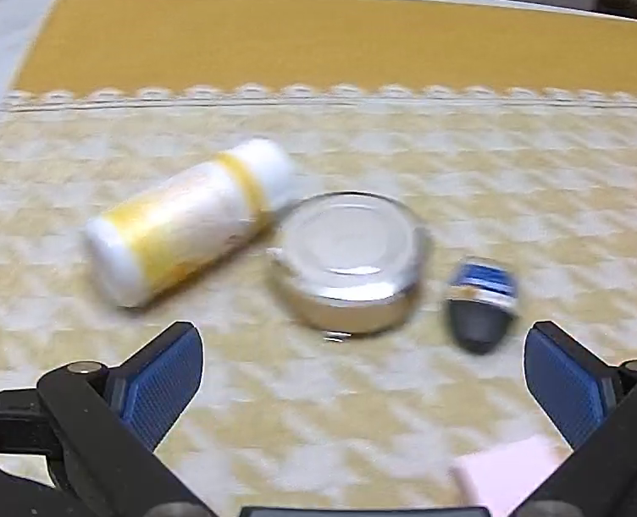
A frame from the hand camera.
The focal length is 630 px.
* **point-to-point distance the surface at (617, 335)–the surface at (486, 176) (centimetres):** 13.9
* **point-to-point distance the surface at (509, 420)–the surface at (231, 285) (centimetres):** 14.9
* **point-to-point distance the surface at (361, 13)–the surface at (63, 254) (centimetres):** 35.9
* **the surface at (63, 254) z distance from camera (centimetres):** 31.7
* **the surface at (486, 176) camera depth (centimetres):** 39.8
